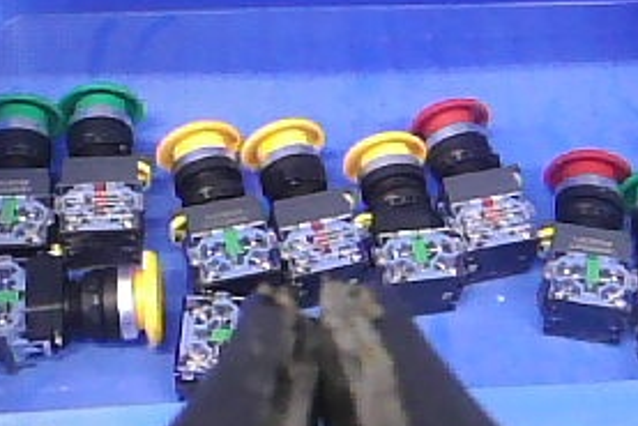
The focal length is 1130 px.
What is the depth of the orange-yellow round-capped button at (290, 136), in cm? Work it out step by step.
Physical size ≈ 3.6 cm
Edge pixels: (242, 153), (320, 126)
Size in the image = sqrt((320 - 242)^2 + (153 - 126)^2) = 83 px
Depth = focal length * physical size / size in the image = 1130 * 3.6 / 83 = 49.0 cm
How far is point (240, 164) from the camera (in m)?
0.497
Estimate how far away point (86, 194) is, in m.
0.464
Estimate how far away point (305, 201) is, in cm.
46.8
